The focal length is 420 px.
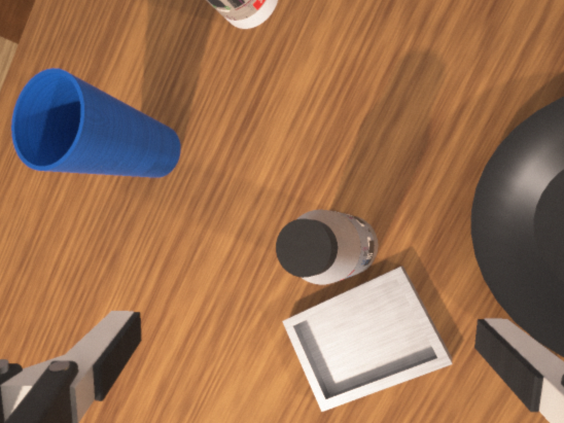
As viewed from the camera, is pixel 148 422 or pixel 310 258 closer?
pixel 310 258

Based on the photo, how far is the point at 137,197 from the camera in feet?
1.25

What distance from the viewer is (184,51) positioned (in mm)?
371

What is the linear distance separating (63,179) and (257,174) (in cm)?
21.7

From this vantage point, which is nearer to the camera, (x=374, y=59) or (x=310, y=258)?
(x=310, y=258)

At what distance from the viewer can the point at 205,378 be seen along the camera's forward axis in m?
0.34

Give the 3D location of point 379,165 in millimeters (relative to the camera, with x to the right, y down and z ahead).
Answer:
(69, -33, 302)

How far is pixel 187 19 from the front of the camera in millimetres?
372

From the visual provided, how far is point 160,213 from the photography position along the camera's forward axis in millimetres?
372

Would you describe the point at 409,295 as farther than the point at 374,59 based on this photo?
No

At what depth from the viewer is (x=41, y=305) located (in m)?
0.42

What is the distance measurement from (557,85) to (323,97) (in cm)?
14.8

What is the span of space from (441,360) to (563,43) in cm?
20.9

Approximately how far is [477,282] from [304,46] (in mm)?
211

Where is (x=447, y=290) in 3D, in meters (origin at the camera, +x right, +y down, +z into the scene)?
(0.107, 0.051, 0.281)

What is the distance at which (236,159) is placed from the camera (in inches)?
13.61

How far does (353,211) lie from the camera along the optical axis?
1.006 feet
